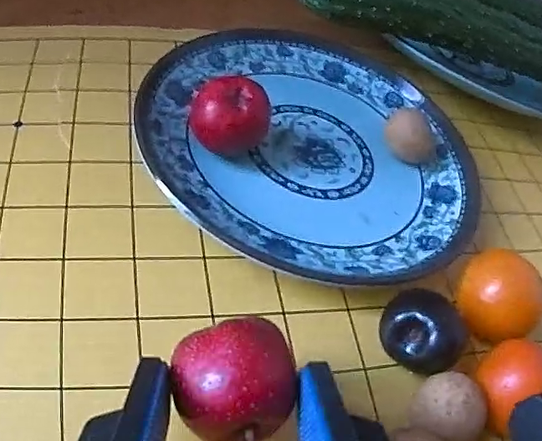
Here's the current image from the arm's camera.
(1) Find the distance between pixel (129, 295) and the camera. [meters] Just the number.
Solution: 0.156
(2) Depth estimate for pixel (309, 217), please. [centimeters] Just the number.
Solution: 19.0
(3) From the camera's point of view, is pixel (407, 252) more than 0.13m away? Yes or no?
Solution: Yes.
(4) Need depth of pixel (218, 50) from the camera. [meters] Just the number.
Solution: 0.234
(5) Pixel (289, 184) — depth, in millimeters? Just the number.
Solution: 198
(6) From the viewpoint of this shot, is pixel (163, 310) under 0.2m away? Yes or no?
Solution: Yes.
